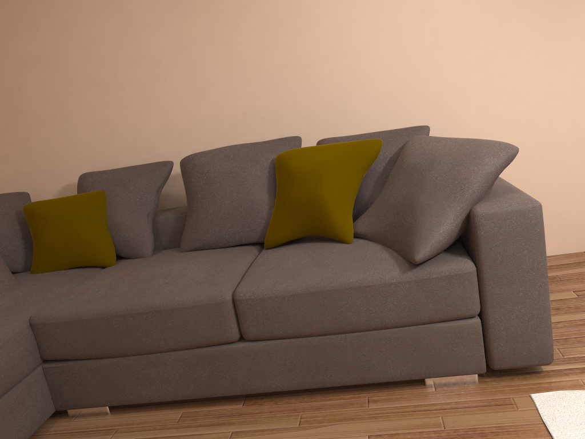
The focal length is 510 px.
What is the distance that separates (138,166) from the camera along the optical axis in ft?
10.9

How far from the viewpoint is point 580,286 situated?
9.41 feet

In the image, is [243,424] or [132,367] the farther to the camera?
[132,367]

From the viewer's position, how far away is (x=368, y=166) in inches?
99.7

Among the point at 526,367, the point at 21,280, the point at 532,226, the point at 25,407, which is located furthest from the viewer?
the point at 21,280

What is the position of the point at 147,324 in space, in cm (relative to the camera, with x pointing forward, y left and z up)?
(227, 65, -47)

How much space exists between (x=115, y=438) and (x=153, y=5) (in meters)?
2.63

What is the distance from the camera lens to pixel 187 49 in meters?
3.39

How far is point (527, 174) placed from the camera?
329 centimetres

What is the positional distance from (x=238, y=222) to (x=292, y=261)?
1.89 ft

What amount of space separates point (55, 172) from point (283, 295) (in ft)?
8.00

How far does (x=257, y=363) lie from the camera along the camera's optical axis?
2.25 meters

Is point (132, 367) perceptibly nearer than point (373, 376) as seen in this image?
No

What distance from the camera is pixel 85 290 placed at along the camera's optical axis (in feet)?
8.43

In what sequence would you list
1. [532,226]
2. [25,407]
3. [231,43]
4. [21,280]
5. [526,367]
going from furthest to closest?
[231,43] > [21,280] > [25,407] > [526,367] > [532,226]

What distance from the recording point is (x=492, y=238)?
6.48 feet

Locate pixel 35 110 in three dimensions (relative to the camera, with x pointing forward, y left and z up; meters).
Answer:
(3.65, 1.85, 0.79)

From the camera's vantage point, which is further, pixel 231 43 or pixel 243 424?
pixel 231 43

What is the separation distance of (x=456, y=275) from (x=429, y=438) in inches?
24.5

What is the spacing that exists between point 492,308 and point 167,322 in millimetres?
1378

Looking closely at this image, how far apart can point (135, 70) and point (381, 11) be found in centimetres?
169

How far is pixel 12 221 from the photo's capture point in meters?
3.25

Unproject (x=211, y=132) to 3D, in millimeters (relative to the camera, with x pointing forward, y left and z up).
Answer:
(3507, 560, 599)
